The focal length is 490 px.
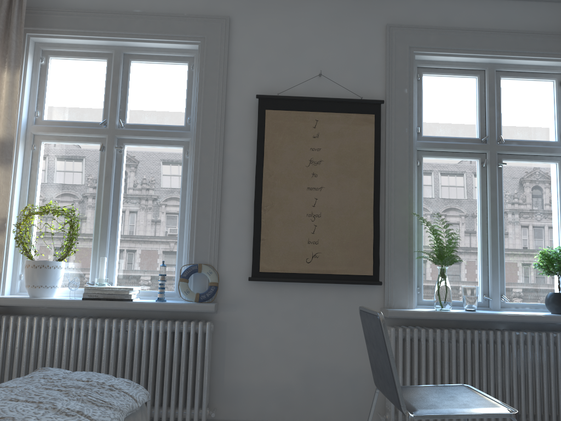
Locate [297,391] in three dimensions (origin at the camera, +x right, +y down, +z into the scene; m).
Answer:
(0.10, 1.00, 2.83)

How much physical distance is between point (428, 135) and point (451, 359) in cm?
140

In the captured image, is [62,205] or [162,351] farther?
[62,205]

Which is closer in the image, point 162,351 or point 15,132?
point 162,351

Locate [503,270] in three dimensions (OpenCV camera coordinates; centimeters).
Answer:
(140, 32, 305)

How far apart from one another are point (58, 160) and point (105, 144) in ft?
1.03

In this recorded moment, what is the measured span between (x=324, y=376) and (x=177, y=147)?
5.47 feet

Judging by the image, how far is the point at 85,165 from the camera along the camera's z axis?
3.07m

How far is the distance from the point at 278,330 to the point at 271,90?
147cm

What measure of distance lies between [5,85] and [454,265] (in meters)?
2.88

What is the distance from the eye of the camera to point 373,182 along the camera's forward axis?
9.65ft

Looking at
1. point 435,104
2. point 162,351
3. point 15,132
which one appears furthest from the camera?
point 435,104

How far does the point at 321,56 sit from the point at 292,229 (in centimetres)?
112

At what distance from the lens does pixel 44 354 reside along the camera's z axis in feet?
8.86

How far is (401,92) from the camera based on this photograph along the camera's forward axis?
304 cm

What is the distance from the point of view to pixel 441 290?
9.21ft

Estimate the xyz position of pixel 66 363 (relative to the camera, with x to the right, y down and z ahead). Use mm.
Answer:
(-1180, 793, 2672)

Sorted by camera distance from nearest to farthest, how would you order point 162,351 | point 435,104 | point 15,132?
1. point 162,351
2. point 15,132
3. point 435,104

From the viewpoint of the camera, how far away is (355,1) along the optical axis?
312 cm

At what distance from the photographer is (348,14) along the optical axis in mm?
3111

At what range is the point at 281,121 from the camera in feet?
9.73

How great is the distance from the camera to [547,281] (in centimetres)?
307
